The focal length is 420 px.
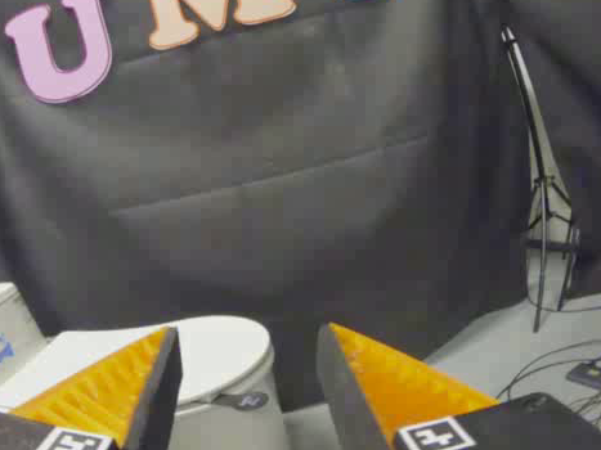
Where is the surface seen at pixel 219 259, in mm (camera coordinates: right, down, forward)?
(-169, 86, 868)

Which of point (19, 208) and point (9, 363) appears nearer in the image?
point (9, 363)

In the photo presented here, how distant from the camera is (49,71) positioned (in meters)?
0.76

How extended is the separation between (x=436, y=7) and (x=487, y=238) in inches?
27.84

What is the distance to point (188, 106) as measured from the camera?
809 millimetres

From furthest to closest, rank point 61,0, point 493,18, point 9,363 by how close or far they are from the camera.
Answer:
point 493,18 > point 61,0 > point 9,363

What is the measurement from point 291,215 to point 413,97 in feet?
1.32

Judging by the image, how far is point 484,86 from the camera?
0.95 meters

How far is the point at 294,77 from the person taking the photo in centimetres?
83.2

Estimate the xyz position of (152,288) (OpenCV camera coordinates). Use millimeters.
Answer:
(-313, 169, 857)

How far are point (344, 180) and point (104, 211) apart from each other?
1.704 feet

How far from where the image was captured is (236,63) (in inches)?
31.72

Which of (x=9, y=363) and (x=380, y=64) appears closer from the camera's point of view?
(x=9, y=363)

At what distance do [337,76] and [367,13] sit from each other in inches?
7.85

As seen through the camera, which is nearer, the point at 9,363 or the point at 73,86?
the point at 9,363

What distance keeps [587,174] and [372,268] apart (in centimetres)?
59.1

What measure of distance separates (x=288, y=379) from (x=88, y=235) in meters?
0.60

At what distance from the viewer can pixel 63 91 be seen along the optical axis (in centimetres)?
77.0

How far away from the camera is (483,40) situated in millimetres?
925

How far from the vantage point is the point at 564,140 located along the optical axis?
858 mm

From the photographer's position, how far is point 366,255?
36.36 inches

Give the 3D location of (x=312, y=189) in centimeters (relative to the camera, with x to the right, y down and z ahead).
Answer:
(2.5, -8.5, 87.4)

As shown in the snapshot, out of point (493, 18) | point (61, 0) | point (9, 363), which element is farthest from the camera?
point (493, 18)
